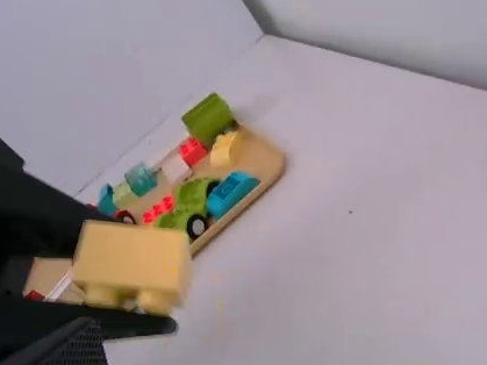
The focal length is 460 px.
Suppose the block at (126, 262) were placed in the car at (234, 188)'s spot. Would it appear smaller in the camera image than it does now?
Yes.

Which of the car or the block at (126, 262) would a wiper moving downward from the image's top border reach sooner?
The car.

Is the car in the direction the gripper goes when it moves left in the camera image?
Yes.

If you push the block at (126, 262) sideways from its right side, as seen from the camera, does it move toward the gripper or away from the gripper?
Away from the gripper.

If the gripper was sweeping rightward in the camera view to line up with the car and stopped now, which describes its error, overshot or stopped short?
Overshot.

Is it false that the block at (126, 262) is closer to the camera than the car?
No.

